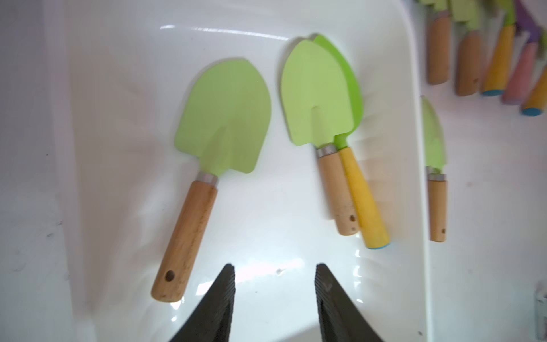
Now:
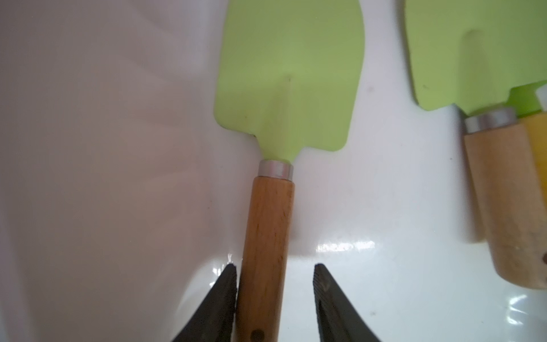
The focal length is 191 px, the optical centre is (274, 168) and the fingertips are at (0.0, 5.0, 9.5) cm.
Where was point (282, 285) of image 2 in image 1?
[196, 247]
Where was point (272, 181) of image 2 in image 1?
[202, 184]
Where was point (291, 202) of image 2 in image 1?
[212, 199]
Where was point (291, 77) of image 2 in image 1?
[225, 128]
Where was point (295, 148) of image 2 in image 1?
[222, 168]
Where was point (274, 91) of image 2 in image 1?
[214, 134]
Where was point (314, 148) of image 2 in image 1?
[235, 170]
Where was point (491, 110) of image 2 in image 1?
[326, 145]
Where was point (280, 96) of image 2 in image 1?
[217, 137]
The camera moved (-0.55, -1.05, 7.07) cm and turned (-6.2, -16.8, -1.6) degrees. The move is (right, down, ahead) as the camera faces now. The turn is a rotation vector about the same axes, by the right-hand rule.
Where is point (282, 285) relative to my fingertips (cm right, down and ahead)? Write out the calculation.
Same point in image 1: (196, 247)
Lens distortion: small
With the camera's turn undone = (196, 247) rotated by (6.2, 16.8, 1.6) degrees = (256, 218)
Disparity in y = 218 - 285 = -67 px
Pixels from centre = 218 - 168 = 50 px
Depth = (focal length · move down - pixels from centre · move ahead) / disparity = (191 · (-1.05) - 50 · 7.07) / (-67) = (-200.55 - 353.5) / (-67) = -554.05 / (-67) = 8.3 cm
Right of the camera ≈ 0.3 cm
Down from the camera ≈ 4.7 cm
From the fingertips = (right, down, depth) - fingertips = (0.3, 4.7, 8.3) - (0.0, 5.0, 9.5) = (0.3, -0.3, -1.2) cm
Would closing now pinch that exact spot? yes
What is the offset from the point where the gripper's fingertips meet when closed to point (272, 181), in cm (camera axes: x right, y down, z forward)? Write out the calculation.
Same point in image 1: (202, 184)
Lens distortion: small, but non-square pixels can throw off triangulation
Estimated depth ≈ 8.3 cm
Right of the camera = (x - centre x) · depth / focal length = (272 - 274) · 8.3 / 191 = -0.1 cm
Down from the camera = (y - centre y) · depth / focal length = (181 - 168) · 8.3 / 191 = 0.6 cm
From the fingertips = (right, down, depth) - fingertips = (-0.1, 0.6, 8.3) - (0.0, 5.0, 9.5) = (-0.1, -4.4, -1.2) cm
Would closing now pinch that exact spot? no
